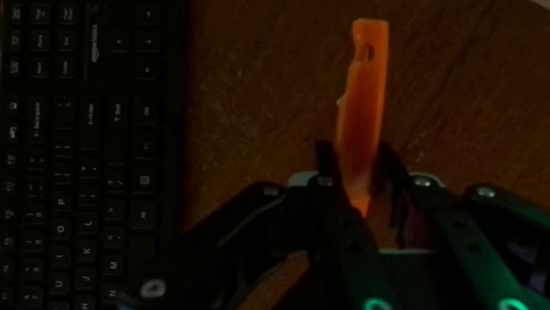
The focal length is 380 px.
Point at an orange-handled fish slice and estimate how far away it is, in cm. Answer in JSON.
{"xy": [362, 100], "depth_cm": 15.3}
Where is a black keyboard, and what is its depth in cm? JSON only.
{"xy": [92, 55], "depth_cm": 26.7}
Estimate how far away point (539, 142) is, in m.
0.25
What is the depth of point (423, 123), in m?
0.26
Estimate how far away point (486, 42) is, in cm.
25.2
